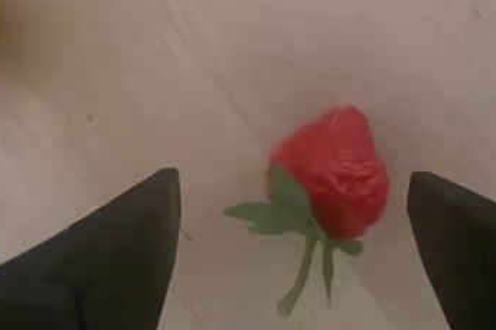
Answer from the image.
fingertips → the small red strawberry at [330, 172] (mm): 9
